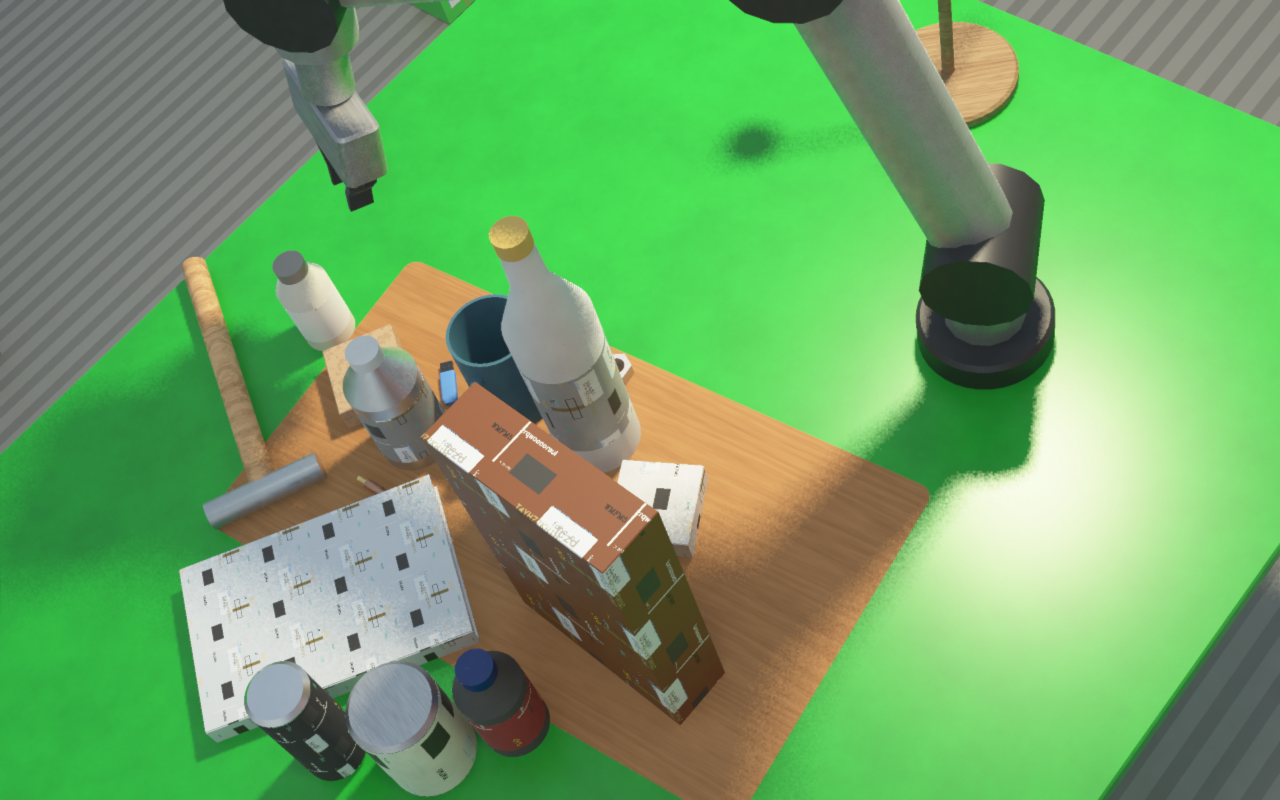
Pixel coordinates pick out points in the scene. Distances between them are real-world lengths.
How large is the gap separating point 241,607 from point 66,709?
179 mm

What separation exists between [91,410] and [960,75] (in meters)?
0.906

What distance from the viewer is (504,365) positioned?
1365mm

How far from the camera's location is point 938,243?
1.251 meters

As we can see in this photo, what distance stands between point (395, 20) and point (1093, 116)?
1.644 meters

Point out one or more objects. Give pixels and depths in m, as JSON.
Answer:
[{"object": "bottle", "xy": [500, 702], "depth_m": 1.209}, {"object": "can", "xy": [411, 728], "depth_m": 1.193}]

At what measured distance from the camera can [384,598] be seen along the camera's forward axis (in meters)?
1.357

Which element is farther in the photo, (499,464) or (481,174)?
(481,174)

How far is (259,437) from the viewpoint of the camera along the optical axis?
4.848 feet

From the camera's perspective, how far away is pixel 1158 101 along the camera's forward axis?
1495 millimetres

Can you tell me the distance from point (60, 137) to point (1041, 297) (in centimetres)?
206.7

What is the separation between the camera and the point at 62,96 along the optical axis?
291.5 centimetres

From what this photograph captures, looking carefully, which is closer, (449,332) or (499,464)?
(499,464)

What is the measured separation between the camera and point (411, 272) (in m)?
1.570

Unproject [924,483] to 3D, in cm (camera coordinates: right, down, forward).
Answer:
(23.8, 7.0, 133.7)

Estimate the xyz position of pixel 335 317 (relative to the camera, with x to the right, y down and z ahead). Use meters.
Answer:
(-0.288, -0.078, 1.511)

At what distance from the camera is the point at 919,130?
1.145m

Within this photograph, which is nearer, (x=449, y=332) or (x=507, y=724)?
(x=507, y=724)
